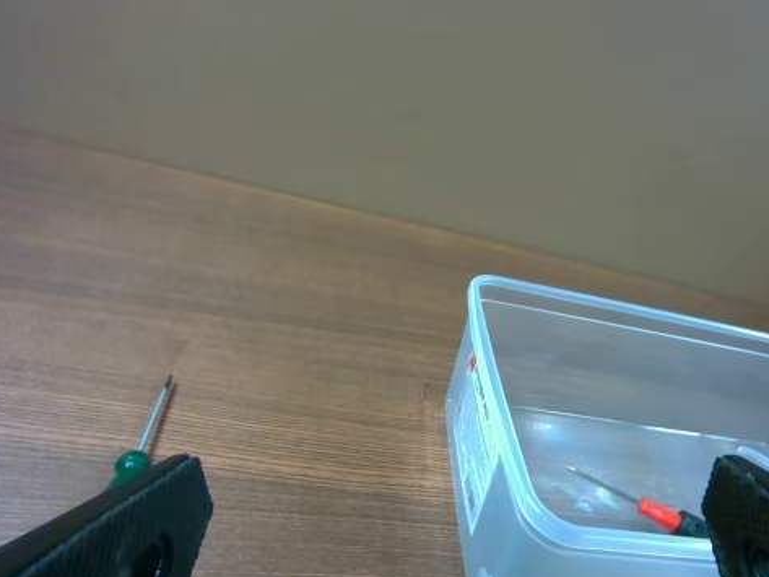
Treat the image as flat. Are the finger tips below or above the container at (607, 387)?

The finger tips appear below the container at (607, 387) in the image.

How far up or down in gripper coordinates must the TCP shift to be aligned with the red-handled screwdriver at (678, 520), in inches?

It's 7.9 in down in the gripper's frame.

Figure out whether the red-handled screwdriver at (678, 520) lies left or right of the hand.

I'm going with right.

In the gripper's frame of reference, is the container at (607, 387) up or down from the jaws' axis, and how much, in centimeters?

You'd move 16.1 cm down.

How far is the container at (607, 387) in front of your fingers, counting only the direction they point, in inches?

Approximately 9.8 in.

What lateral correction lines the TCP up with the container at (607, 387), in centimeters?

Estimate: 10.7 cm to the right.

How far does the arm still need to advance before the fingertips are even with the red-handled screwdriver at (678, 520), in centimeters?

16.3 cm in the pointing direction.

